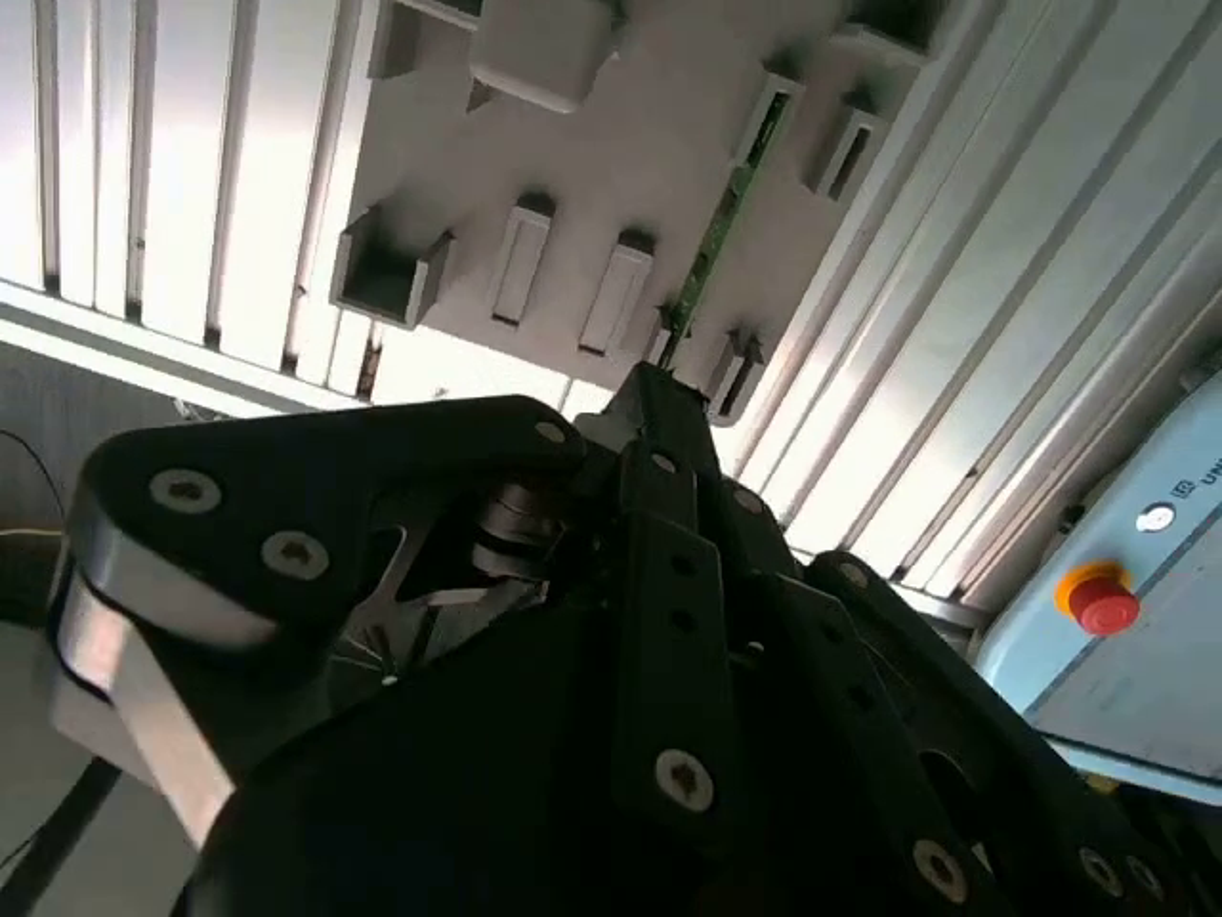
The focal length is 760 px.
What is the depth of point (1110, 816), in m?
0.092
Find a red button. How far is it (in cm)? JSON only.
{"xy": [1104, 606], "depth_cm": 37.1}
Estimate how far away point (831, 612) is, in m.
0.102
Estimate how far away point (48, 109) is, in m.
0.333
